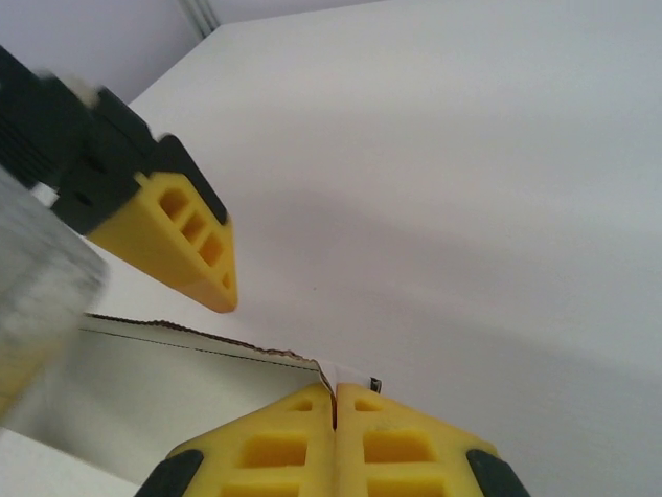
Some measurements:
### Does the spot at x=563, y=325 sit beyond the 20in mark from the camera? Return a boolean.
False

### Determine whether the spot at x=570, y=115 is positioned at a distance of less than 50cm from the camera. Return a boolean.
True

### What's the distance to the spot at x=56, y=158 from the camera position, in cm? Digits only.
12.0

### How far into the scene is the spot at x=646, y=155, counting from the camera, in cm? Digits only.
24.3

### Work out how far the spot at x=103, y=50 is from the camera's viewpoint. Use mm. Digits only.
620

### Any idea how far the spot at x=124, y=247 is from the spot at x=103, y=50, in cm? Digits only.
61.4

